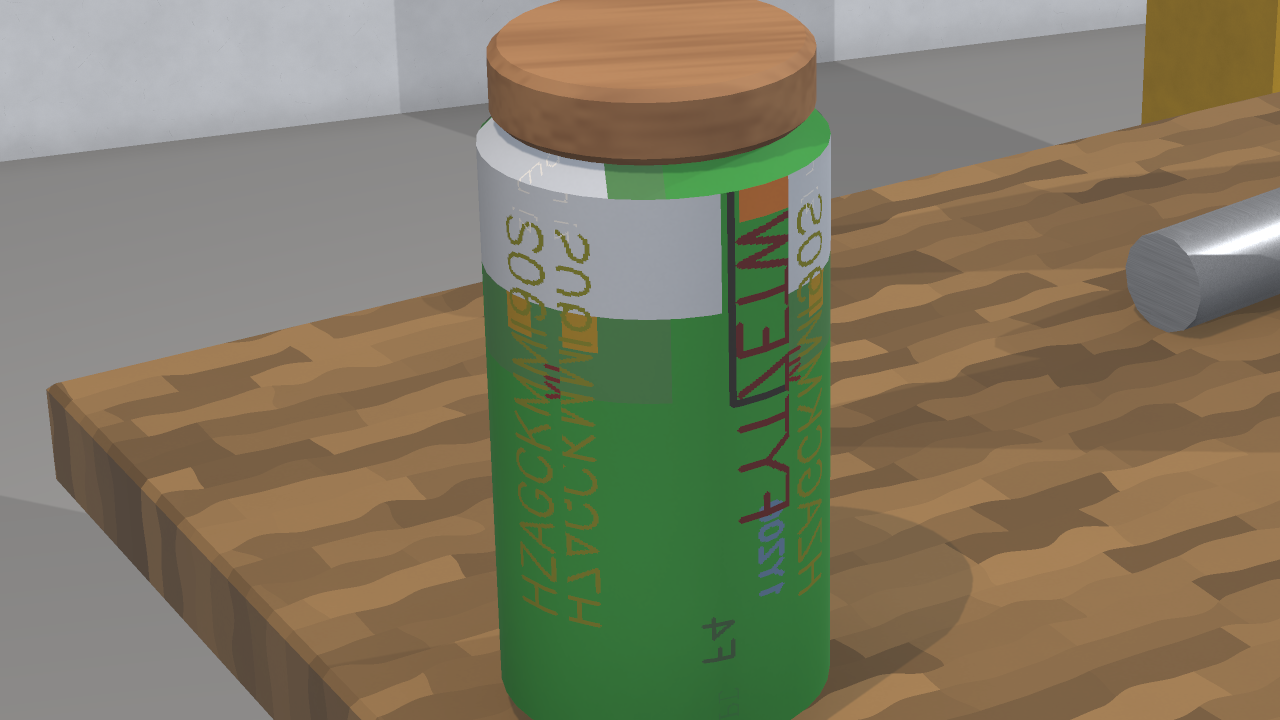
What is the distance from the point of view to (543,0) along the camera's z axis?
322.4cm

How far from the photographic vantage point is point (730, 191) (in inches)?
23.03

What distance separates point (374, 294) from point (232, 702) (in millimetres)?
705

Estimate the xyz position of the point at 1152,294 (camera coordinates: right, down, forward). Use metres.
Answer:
(0.134, -0.017, 0.826)

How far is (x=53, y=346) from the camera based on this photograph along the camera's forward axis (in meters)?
2.717

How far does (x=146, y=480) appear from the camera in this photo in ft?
2.499

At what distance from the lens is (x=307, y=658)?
684mm

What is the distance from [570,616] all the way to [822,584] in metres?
0.054

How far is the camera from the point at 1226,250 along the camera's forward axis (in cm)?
81.8

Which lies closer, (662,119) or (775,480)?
(662,119)

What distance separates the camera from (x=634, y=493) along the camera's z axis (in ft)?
1.995

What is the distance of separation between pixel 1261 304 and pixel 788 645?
0.258 metres

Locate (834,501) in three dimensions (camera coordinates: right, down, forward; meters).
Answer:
(0.046, 0.033, 0.742)

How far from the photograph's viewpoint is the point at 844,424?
0.780m

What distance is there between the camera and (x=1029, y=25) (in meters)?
3.394

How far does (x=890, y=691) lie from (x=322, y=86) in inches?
101.65

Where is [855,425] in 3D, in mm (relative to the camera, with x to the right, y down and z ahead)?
(53, 16, 779)

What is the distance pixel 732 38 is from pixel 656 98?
3.2 cm

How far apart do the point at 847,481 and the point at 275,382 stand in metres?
0.157

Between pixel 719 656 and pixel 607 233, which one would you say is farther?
pixel 719 656
